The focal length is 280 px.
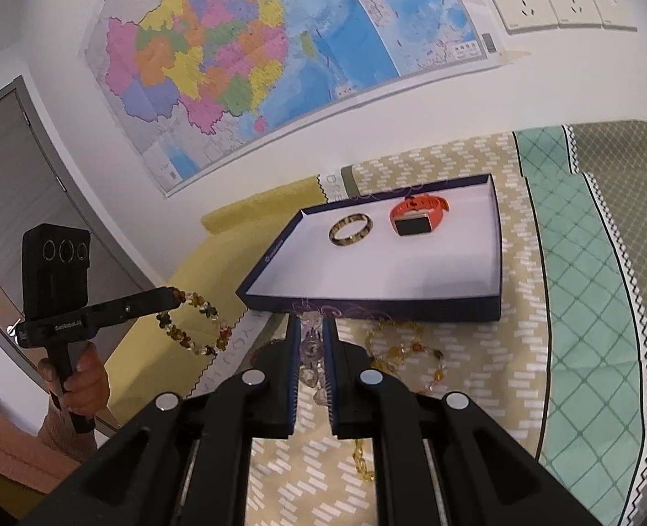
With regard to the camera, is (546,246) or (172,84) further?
(172,84)

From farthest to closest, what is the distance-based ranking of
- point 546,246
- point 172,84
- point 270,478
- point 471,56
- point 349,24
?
point 172,84, point 349,24, point 471,56, point 546,246, point 270,478

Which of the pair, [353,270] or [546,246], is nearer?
[546,246]

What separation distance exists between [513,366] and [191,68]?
0.678 metres

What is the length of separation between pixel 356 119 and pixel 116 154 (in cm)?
91.2

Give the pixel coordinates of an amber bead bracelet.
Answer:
[198,328]

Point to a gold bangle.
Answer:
[351, 230]

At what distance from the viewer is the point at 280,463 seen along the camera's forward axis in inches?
7.20

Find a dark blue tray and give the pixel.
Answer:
[496, 272]

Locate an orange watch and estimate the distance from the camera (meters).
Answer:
[417, 218], 0.298 meters

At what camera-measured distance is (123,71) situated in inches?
18.94

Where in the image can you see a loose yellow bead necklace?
(403, 350)

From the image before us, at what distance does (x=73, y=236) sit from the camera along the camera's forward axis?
0.194 metres

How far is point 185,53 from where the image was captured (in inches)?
15.99

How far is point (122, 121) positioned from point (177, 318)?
68.4 cm

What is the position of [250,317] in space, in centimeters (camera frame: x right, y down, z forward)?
(-9.3, 7.1, 35.1)

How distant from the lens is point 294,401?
0.249ft

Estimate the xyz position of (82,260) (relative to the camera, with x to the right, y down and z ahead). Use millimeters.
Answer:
(-248, 1, 211)

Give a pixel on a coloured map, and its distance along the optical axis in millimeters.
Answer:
(271,57), 373 millimeters

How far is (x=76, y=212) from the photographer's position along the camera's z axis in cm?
105.2

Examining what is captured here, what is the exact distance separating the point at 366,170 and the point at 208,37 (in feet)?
1.299

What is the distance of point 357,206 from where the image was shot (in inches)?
15.86

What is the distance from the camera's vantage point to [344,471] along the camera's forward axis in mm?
160
